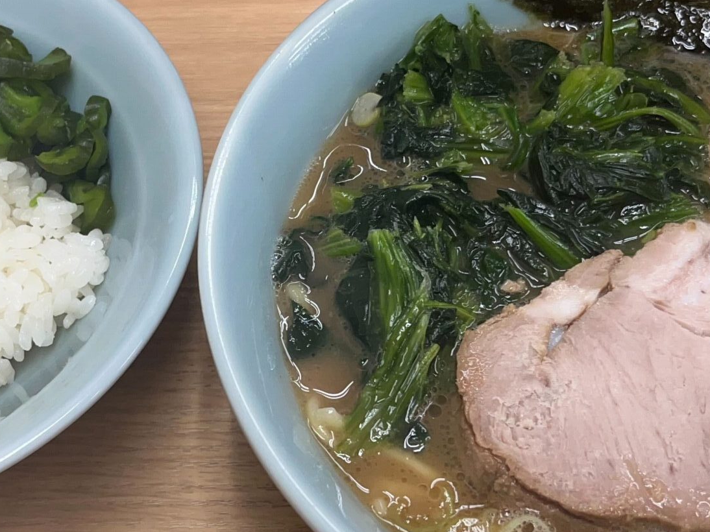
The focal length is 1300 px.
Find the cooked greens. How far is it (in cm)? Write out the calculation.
Position in the image: (502, 242)
Edge pixels: (293, 355), (648, 50)
Size in pixels = sqrt((648 - 293)^2 + (355 - 50)^2) = 468 px
True size: about 10.4 cm
Distance = focal length * true size / size in pixels = 1300 * 10.4 / 468 = 28.9 cm
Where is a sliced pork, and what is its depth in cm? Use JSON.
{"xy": [657, 380], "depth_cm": 25.9}
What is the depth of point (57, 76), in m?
0.297
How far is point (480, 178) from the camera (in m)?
0.294
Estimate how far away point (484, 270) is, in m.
0.279
